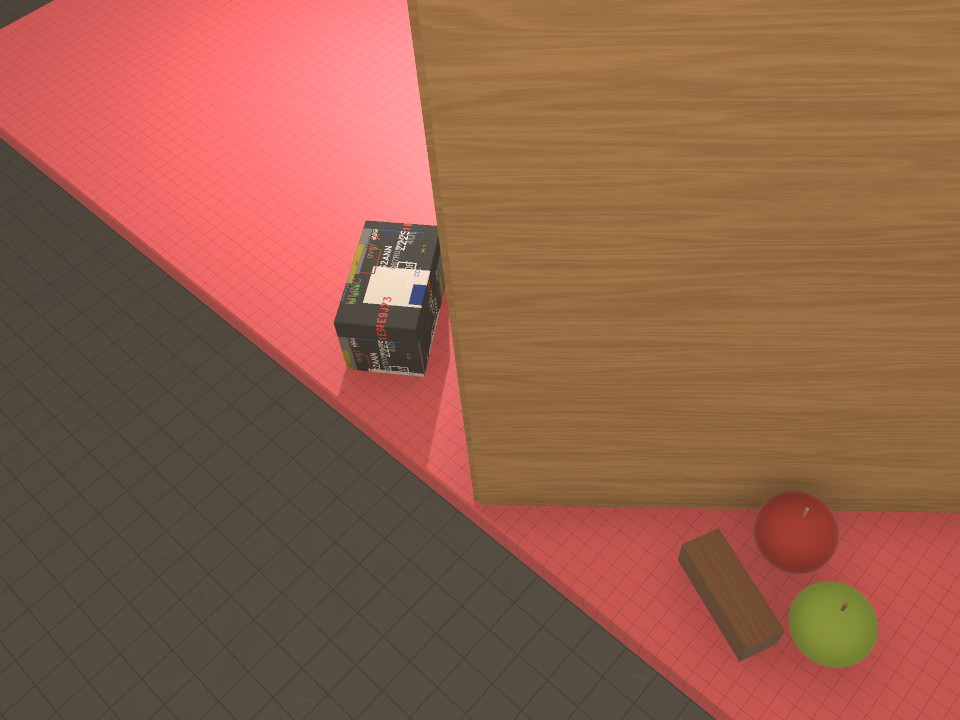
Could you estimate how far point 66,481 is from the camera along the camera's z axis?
1655mm

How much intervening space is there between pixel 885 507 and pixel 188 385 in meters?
1.343

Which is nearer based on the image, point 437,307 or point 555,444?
point 555,444

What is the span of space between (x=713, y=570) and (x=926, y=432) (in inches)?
7.14

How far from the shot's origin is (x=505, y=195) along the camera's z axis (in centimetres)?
48.9

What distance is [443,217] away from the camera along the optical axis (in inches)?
20.06

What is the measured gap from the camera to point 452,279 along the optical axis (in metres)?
0.546

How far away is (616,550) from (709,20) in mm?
459

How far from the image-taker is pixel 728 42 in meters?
0.408

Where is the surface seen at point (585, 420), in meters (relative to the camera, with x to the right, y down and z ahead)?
(0.075, 0.043, 0.664)

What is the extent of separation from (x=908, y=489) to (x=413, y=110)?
2.194 ft

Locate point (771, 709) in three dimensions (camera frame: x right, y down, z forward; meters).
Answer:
(0.210, 0.251, 0.670)

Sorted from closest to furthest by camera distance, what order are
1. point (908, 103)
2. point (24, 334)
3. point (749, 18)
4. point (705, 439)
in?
point (749, 18) → point (908, 103) → point (705, 439) → point (24, 334)

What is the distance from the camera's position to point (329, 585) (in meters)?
1.512

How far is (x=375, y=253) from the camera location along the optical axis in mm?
855

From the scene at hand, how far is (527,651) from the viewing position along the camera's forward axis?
1.431 meters

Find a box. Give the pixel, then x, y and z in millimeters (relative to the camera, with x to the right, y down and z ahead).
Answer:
(391, 299), at (-78, -53, 822)

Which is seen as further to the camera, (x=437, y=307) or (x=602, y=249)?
(x=437, y=307)
